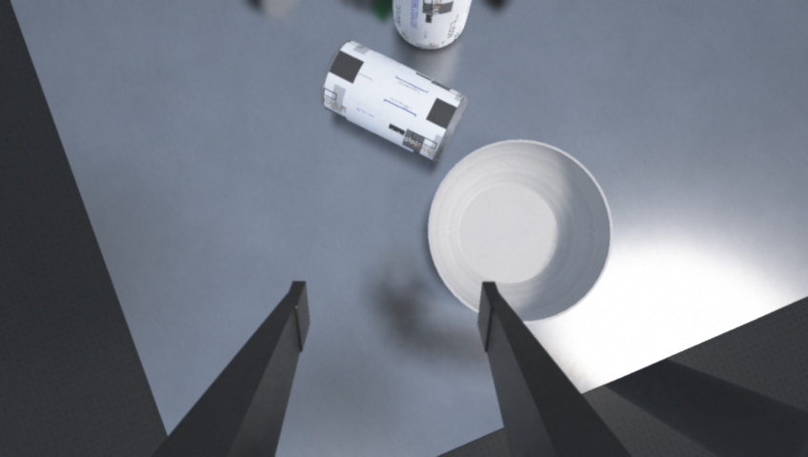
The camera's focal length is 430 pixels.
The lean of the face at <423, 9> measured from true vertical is 0 deg.
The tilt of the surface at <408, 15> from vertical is 0 deg.
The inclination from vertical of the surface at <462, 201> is 54 deg.
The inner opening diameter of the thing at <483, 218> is 158 mm.
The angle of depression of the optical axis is 86 deg.
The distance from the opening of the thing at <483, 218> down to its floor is 42 mm.
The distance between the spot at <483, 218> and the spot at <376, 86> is 160 mm.
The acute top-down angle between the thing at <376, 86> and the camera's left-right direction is 27 deg.
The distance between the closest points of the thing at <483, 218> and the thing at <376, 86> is 17 mm.
